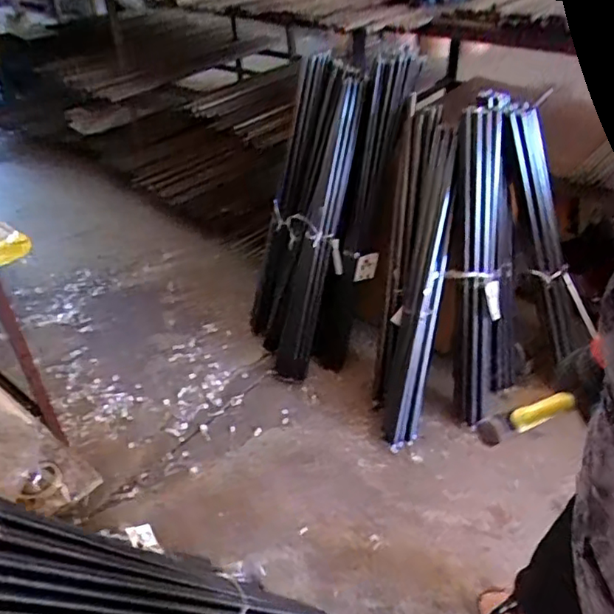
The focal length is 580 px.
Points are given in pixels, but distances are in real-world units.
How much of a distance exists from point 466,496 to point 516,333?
0.49 metres

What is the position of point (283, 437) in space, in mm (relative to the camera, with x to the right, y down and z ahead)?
(-65, 363, 1604)

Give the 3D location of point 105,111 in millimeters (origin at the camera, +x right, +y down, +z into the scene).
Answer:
(-906, -879, 2592)

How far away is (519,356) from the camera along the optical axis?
1.66m

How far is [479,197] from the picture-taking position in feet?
4.74

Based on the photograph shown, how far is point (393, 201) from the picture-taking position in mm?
1580

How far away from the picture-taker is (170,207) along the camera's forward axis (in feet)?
8.11

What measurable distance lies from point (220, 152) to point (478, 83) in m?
1.12

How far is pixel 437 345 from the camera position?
156.6cm

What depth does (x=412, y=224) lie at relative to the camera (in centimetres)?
154.2

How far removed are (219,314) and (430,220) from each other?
0.96 metres

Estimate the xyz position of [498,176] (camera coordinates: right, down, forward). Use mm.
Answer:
(477, -326, 1434)

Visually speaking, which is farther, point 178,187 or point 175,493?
point 178,187

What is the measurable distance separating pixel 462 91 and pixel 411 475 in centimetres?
160.6

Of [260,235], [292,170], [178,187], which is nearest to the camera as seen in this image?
[292,170]

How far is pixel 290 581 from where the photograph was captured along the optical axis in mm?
1281

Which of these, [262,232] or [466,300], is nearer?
[466,300]

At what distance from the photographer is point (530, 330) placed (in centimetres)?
165.4

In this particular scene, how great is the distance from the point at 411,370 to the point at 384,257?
0.36 metres

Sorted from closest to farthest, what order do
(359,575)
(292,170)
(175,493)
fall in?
(359,575) → (175,493) → (292,170)

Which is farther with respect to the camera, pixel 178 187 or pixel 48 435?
pixel 178 187

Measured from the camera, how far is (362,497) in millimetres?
1445

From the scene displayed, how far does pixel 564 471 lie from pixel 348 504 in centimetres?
54.9
